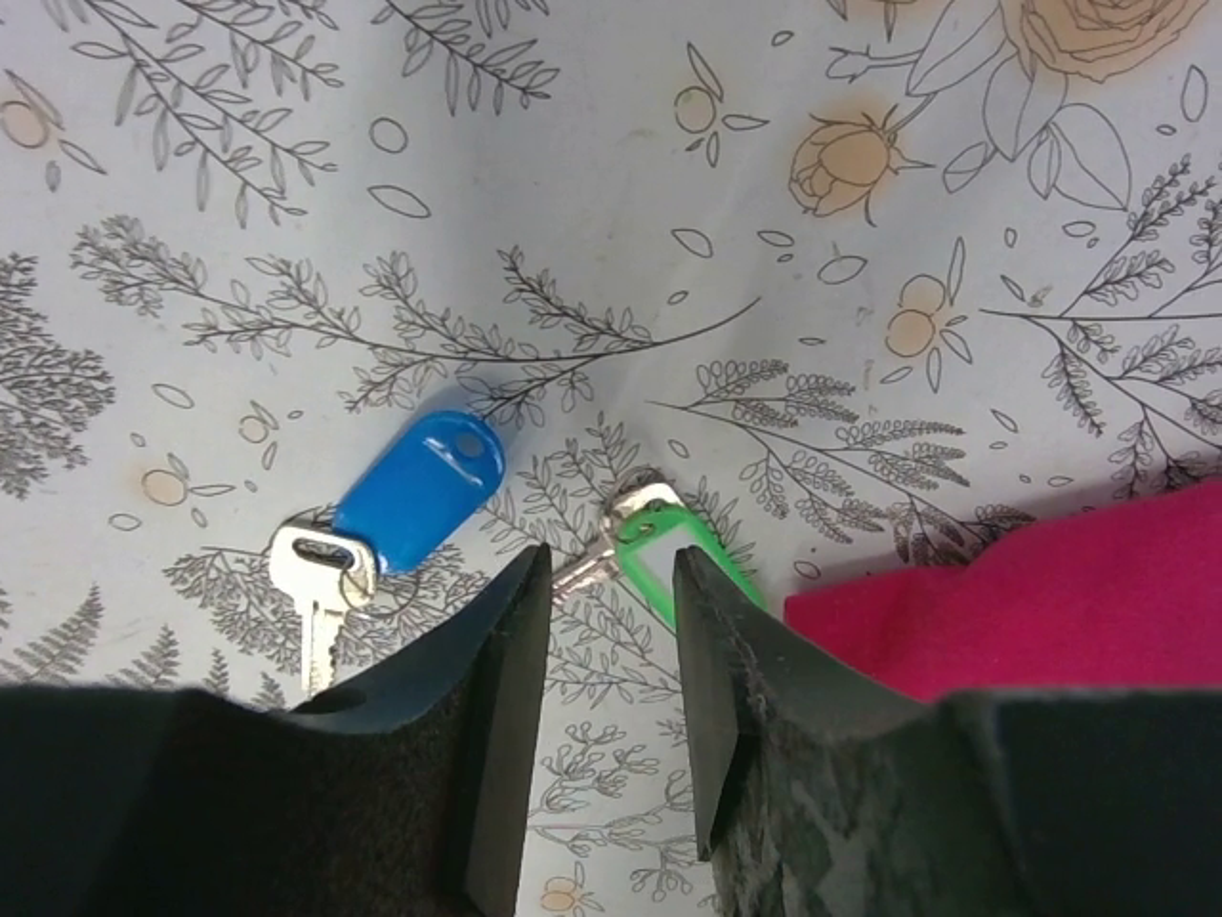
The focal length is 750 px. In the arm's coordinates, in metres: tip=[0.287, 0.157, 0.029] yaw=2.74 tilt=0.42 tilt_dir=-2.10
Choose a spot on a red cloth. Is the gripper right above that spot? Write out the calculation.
Red cloth: at (1104, 597)
Spot straight below the gripper: (609, 503)
Error right in the image ≈ 0.111 m
Error up in the image ≈ -0.018 m
Image right, in the arm's axes = (cos(yaw), sin(yaw)) = (cos(2.74), sin(2.74)) = (-0.920, 0.391)
Image up, in the arm's axes = (-sin(yaw), cos(yaw)) = (-0.391, -0.920)
Move = error right · image right + error up · image up = 0.111 · (-0.920, 0.391) + (-0.018) · (-0.391, -0.920) = (-0.095, 0.060) m
Target = tip + move = (0.287, 0.157) + (-0.095, 0.060) = (0.192, 0.217) m
Length of the move = √((-0.095)² + 0.060²) = 0.112 m
Lined up (within 0.02 m)? 0.112 ≥ 0.02, so no
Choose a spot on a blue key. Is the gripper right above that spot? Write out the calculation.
Blue key: at (440, 472)
Spot straight below the gripper: (609, 503)
Error right in the image ≈ -0.036 m
Error up in the image ≈ 0.012 m
Image right, in the arm's axes = (cos(yaw), sin(yaw)) = (cos(2.74), sin(2.74)) = (-0.920, 0.391)
Image up, in the arm's axes = (-sin(yaw), cos(yaw)) = (-0.391, -0.920)
Move = error right · image right + error up · image up = -0.036 · (-0.920, 0.391) + 0.012 · (-0.391, -0.920) = (0.028, -0.025) m
Target = tip + move = (0.287, 0.157) + (0.028, -0.025) = (0.315, 0.132) m
Length of the move = √(0.028² + (-0.025)²) = 0.038 m
Lined up (within 0.02 m)? 0.038 ≥ 0.02, so no
